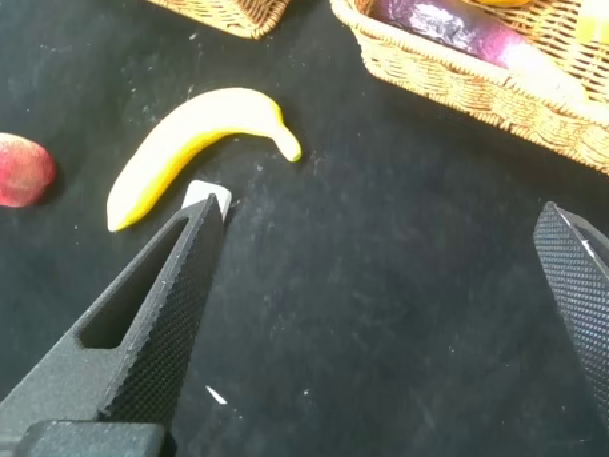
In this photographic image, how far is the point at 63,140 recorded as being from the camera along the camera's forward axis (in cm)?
47.6

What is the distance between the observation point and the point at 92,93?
1.547 ft

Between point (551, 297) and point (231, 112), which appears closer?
point (551, 297)

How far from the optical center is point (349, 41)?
34.6cm

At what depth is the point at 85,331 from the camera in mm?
85

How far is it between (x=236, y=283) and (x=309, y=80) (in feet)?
0.567

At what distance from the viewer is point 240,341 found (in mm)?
333

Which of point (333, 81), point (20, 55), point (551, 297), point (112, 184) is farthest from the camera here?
point (20, 55)

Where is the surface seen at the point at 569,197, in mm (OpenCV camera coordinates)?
(163, -19, 250)

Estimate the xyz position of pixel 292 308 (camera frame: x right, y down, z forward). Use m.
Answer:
(-0.008, 0.059, 0.319)

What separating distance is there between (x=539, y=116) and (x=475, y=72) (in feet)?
0.154

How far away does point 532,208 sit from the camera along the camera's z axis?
0.259m

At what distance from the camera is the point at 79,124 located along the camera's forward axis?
1.540 feet

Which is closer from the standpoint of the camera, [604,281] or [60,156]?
[604,281]

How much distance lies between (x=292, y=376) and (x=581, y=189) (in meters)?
0.227

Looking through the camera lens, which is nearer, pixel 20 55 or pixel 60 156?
pixel 60 156

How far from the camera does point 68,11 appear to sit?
52.1cm

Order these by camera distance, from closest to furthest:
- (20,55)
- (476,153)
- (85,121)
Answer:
(476,153) → (85,121) → (20,55)

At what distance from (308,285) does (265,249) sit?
4.7 centimetres

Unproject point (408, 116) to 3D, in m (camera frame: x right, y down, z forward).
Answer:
(0.076, -0.081, 0.310)

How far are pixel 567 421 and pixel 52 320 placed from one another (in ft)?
1.408

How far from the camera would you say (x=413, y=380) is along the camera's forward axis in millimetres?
269

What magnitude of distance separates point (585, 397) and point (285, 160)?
10.17 inches
